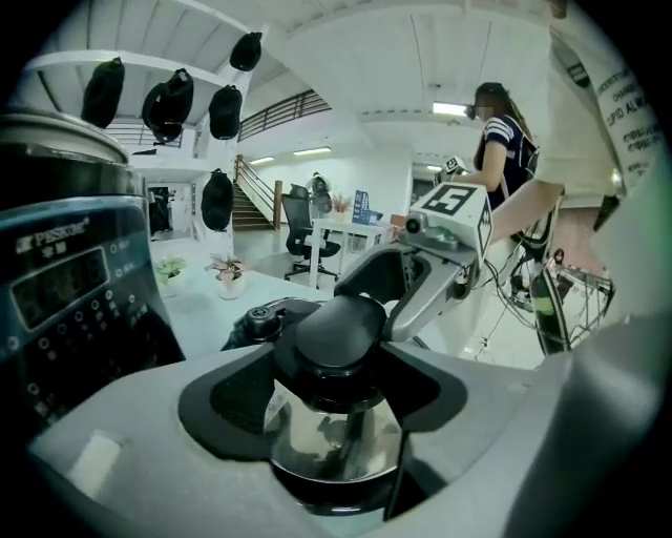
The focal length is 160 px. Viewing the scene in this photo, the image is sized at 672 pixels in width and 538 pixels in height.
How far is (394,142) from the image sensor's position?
124.38 inches

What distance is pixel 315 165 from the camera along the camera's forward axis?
4189 millimetres

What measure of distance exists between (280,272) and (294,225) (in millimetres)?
619

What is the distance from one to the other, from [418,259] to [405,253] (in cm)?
2.6

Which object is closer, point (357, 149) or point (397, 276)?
point (397, 276)

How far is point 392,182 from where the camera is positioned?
141.80 inches

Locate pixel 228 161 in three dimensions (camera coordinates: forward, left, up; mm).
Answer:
(571, 470, 480)

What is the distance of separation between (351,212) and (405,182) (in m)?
3.039

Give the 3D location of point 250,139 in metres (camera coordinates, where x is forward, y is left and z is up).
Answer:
(3.768, 2.471, 3.887)

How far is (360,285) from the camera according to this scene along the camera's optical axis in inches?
7.15

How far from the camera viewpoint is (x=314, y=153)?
4105 mm

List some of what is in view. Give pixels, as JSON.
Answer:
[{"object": "lid knob", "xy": [338, 331]}]

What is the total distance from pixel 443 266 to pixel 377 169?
14.548ft

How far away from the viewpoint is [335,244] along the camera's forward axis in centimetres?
193.4

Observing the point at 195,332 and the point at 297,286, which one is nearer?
the point at 195,332

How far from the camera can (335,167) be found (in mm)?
4003

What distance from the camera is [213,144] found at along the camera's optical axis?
0.756 m
